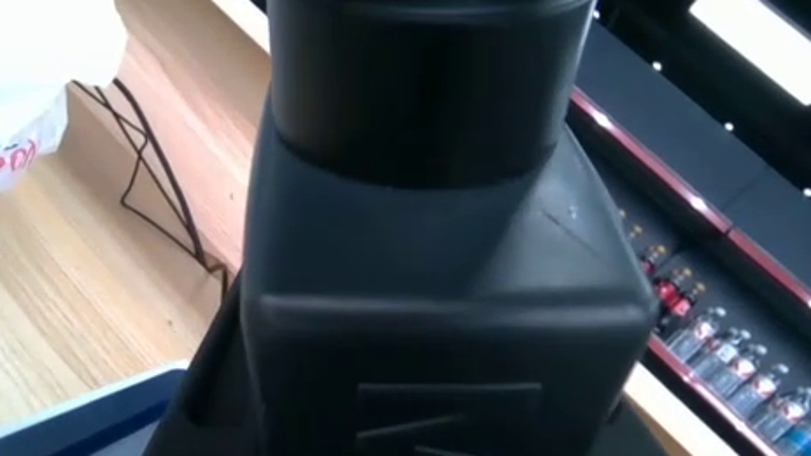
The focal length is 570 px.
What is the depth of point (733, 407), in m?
1.530
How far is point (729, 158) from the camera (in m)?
1.718
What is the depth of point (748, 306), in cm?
158.8
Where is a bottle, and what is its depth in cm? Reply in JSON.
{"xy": [685, 344], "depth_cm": 157.1}
